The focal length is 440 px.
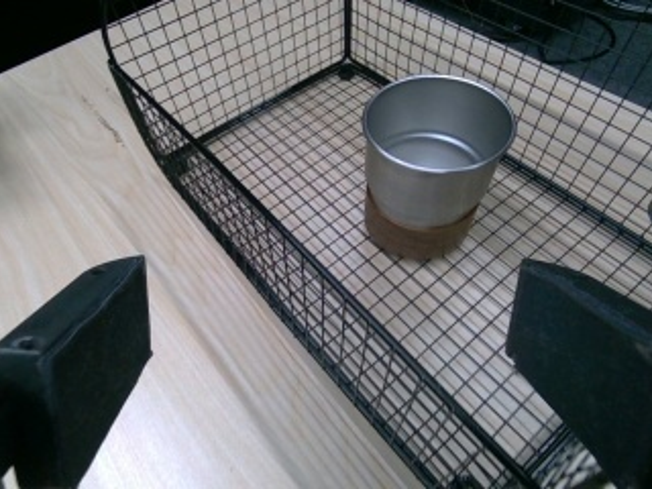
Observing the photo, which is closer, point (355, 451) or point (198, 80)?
point (355, 451)

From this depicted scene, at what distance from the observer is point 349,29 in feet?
1.288

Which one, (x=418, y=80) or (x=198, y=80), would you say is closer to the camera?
(x=418, y=80)

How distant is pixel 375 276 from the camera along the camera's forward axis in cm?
29.0

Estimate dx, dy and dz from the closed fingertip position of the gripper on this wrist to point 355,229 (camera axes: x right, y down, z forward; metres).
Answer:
(0.022, -0.019, 0.200)

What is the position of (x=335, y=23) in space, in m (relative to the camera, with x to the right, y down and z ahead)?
(0.009, -0.233, 0.467)

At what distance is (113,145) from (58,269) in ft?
0.422

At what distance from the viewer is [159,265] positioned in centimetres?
30.1

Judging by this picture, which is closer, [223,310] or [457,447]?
[457,447]

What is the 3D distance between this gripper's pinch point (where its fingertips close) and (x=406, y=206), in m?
0.145

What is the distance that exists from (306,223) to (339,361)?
107mm

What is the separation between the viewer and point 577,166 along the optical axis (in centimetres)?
33.7

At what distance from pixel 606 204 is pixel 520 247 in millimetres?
71

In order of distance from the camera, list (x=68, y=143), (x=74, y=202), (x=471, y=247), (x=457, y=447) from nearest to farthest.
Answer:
(x=457, y=447) → (x=471, y=247) → (x=74, y=202) → (x=68, y=143)

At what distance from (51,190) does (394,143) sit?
27.6 centimetres

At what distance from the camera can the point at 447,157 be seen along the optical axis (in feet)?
0.960

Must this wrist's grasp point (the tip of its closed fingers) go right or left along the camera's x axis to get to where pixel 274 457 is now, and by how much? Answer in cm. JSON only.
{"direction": "left", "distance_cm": 2.6}

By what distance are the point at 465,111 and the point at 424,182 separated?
0.240 ft

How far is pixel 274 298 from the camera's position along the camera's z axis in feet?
0.911

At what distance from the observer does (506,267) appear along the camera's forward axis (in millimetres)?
290

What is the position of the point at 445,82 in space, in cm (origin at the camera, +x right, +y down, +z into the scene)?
(6.8, -9.4, 26.4)

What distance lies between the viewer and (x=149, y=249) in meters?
0.308

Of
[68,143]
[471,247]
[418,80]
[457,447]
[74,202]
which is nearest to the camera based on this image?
[457,447]

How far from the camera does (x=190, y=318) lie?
0.908 ft

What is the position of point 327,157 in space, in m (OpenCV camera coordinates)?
(0.000, -0.069, 0.352)

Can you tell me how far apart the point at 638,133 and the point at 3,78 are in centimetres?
59.3

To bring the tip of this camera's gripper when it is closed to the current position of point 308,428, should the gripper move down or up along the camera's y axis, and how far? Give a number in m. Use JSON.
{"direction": "down", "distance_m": 0.091}
